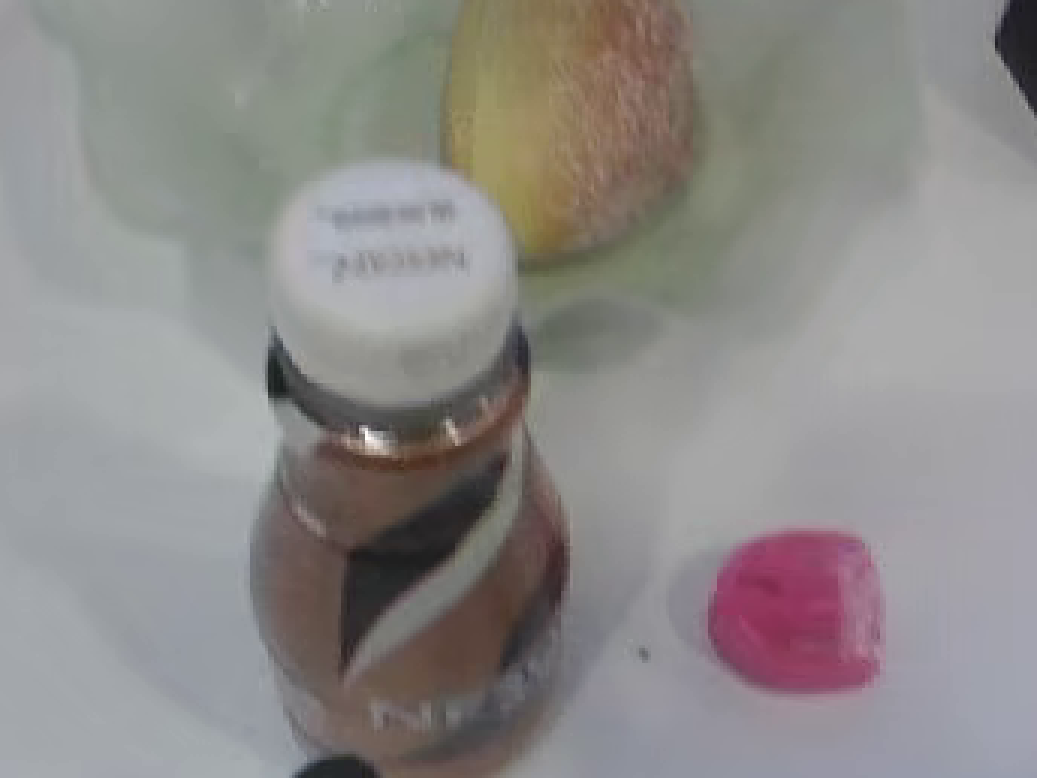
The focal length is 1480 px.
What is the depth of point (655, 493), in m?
0.37
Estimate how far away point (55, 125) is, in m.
0.41
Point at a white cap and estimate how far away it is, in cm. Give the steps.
Pixel: (396, 260)
Opposite edges: (269, 284), (516, 284)
Size in the image = 516 - 269 = 247 px
Physical size ≈ 3.1 cm
Depth = focal length × physical size / size in the image = 1480 × 3.1 / 247 = 18.6 cm
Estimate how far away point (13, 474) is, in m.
0.35
